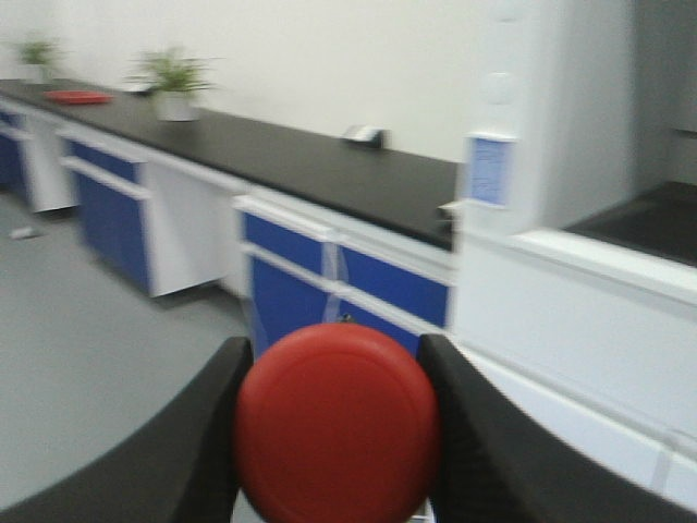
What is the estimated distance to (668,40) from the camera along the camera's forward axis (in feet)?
3.516

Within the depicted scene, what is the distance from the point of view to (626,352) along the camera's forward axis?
0.792m

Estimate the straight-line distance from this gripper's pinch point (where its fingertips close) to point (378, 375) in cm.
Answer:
2.6

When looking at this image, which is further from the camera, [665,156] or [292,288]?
[292,288]

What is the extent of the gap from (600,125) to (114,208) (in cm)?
203.2

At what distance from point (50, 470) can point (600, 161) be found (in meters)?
1.551

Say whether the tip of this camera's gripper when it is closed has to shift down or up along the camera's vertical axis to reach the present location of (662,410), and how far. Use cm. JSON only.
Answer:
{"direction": "down", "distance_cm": 21.9}

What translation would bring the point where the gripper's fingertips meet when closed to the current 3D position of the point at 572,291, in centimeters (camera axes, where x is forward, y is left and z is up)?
(70.7, -36.2, -5.4)

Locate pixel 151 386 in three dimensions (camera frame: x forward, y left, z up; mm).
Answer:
(1820, 620, -504)

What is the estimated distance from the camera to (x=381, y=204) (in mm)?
1334

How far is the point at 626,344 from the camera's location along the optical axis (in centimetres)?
78.9

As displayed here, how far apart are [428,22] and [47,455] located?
171.2cm

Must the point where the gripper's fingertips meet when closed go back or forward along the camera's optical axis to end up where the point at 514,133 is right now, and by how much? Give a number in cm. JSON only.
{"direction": "forward", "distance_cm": 70.9}

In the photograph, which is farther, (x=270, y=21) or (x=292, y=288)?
(x=270, y=21)

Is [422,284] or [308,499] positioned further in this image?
[422,284]

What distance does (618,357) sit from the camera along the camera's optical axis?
80.4 cm

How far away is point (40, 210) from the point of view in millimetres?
3257

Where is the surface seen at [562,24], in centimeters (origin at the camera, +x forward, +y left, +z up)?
(77.3, -32.4, 30.4)

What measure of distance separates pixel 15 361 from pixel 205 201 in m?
0.915

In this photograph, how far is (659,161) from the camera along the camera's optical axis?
1208mm

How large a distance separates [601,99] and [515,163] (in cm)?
22.6

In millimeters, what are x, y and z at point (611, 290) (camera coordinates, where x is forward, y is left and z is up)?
(785, -400, -78)

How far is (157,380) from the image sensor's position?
6.061 ft

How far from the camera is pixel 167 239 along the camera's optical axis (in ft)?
7.324

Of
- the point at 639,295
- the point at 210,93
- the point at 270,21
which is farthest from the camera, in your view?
the point at 210,93

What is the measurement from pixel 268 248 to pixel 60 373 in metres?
0.923

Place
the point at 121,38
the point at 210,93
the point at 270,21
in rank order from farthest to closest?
the point at 121,38 → the point at 210,93 → the point at 270,21
